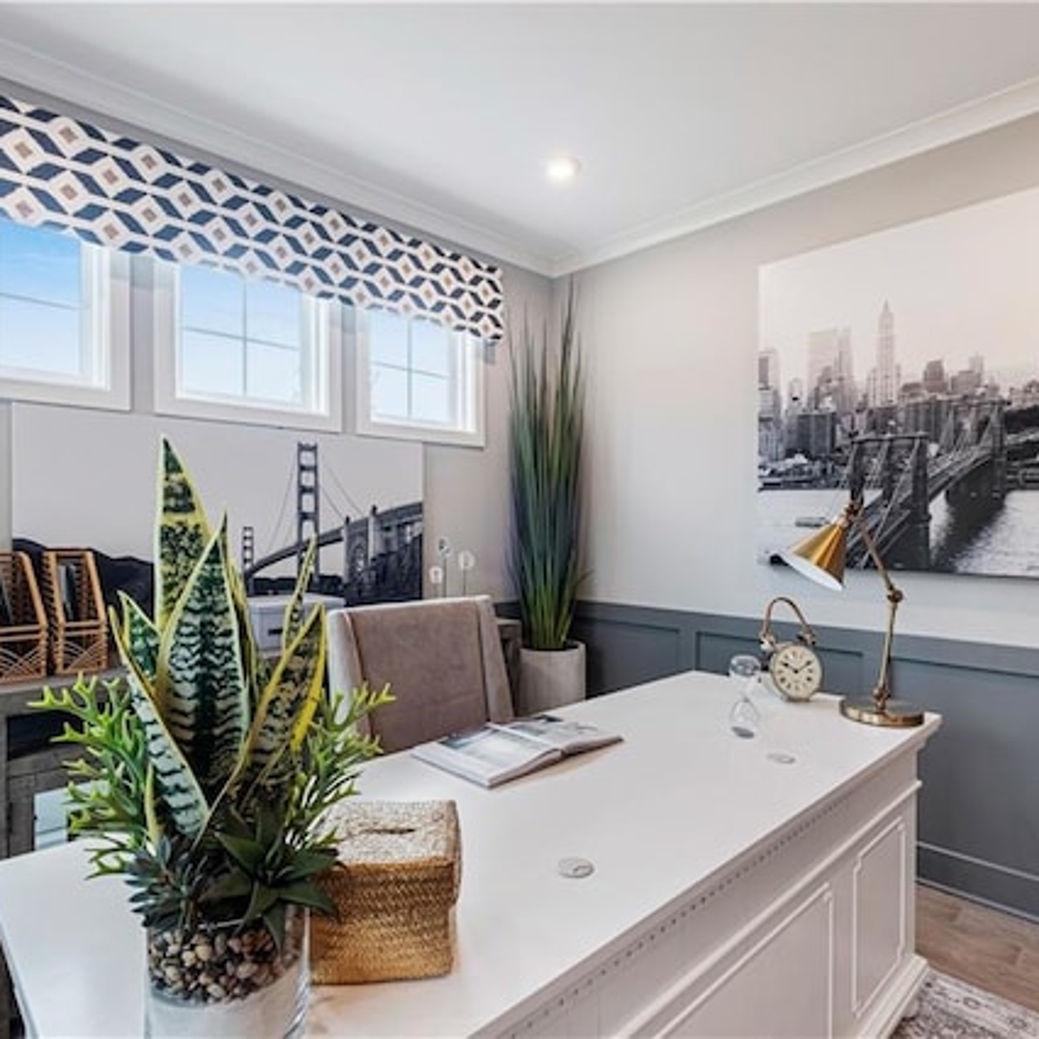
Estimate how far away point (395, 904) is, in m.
0.76
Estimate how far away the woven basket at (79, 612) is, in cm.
202.9
